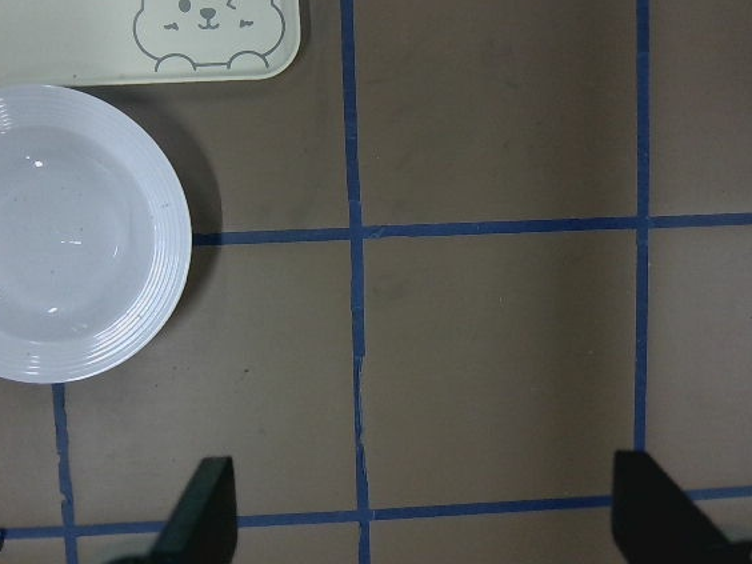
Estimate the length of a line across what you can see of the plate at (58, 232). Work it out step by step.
Real span ~ 21.9 cm
Opposite edges: (68, 90), (68, 382)
Apparent span = 382 - 90 = 292 px
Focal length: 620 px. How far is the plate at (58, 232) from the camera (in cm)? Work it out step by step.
Depth = focal length * real span / apparent span = 620 * 21.9 / 292 = 46.5 cm
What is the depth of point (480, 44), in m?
0.494
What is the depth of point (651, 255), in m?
0.516
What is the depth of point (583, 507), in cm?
53.2
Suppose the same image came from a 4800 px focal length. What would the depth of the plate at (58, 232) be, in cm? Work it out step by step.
Depth = focal length * real span / apparent span = 4800 * 21.9 / 292 = 360.0 cm
